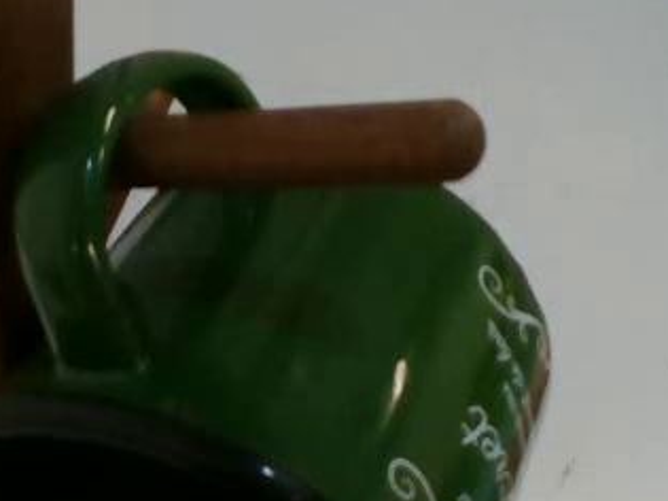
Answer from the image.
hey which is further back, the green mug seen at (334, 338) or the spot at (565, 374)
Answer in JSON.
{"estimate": "spot at (565, 374)"}
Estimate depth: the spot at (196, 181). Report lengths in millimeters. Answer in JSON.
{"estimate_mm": 158}
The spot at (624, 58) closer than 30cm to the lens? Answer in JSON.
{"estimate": false}
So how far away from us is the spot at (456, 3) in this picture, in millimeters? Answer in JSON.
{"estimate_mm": 645}
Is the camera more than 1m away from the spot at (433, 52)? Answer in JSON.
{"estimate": false}
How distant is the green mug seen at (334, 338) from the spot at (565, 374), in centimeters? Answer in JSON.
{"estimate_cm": 35.2}
